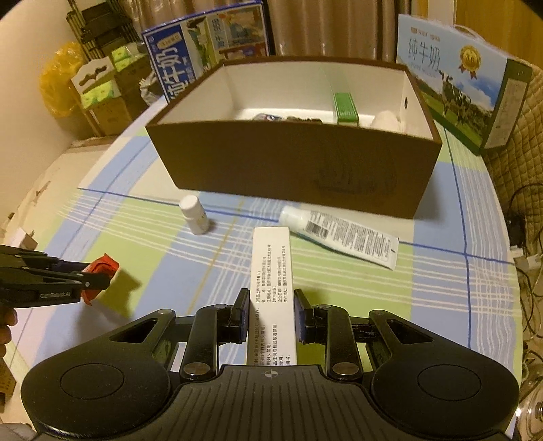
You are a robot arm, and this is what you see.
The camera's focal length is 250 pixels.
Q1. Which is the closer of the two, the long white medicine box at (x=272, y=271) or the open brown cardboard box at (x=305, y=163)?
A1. The long white medicine box

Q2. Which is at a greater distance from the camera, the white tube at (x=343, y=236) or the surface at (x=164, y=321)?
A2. The white tube at (x=343, y=236)

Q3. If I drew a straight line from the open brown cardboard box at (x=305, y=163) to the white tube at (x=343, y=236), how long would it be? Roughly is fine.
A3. ~9 cm

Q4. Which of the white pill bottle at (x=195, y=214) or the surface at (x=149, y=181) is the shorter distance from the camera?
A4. The white pill bottle at (x=195, y=214)

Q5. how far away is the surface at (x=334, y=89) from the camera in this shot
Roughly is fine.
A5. ~40 cm

